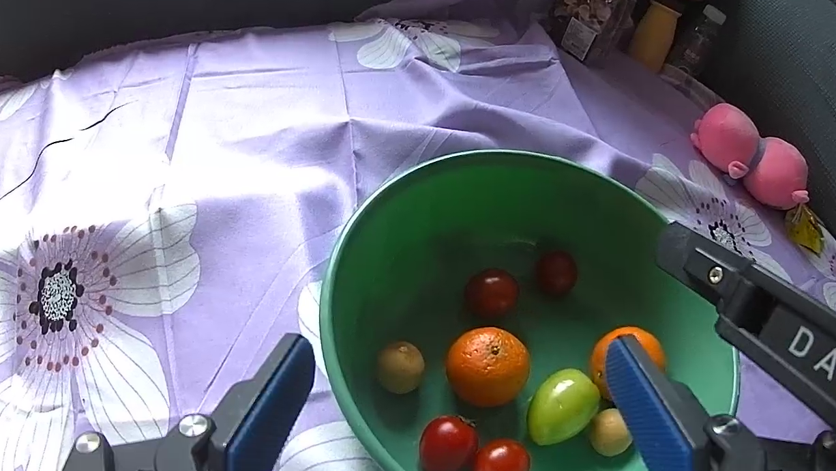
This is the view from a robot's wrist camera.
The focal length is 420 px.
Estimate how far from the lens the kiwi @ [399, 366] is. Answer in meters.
About 0.19 m
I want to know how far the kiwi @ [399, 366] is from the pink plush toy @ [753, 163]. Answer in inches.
About 18 in
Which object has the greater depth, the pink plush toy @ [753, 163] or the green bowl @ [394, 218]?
The pink plush toy
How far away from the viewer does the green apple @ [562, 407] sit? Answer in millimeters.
About 186 mm
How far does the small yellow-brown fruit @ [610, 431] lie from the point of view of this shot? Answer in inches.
About 8 in
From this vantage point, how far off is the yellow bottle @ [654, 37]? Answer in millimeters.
About 575 mm
